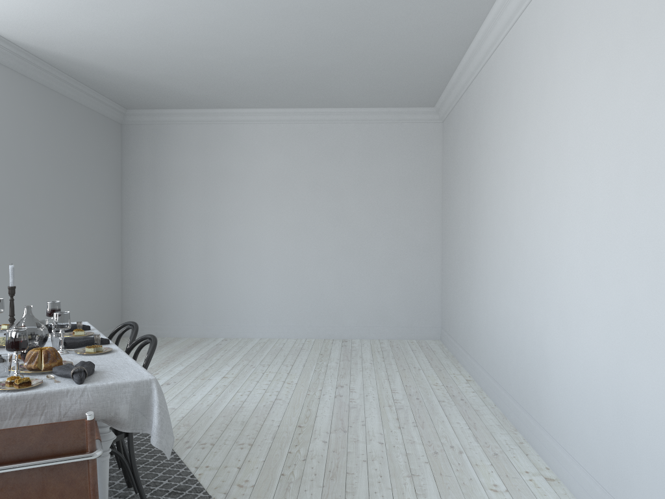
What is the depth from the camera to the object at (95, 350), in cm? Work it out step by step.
Edge pixels: (75, 352), (112, 349)
Physical size across the line of sight ≈ 19.3 cm
Apparent size = √((112 - 75)² + (352 - 349)²) = 37 px
Focal length ≈ 580 px
Depth = focal length × physical size / apparent size = 580 × 19.3 / 37 = 302.5 cm
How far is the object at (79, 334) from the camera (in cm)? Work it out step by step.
Edge pixels: (63, 335), (93, 333)
Physical size across the line of sight ≈ 18.5 cm
Apparent size = √((93 - 63)² + (335 - 333)²) = 30 px
Depth = focal length × physical size / apparent size = 580 × 18.5 / 30 = 357.7 cm
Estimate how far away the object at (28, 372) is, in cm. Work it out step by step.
Edge pixels: (19, 365), (72, 363)
Physical size across the line of sight ≈ 24.0 cm
Apparent size = √((72 - 19)² + (365 - 363)²) = 53 px
Depth = focal length × physical size / apparent size = 580 × 24.0 / 53 = 262.6 cm
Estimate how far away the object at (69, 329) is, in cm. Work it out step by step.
Edge pixels: (47, 328), (90, 325)
Physical size across the line of sight ≈ 27.6 cm
Apparent size = √((90 - 47)² + (328 - 325)²) = 43 px
Depth = focal length × physical size / apparent size = 580 × 27.6 / 43 = 372.3 cm
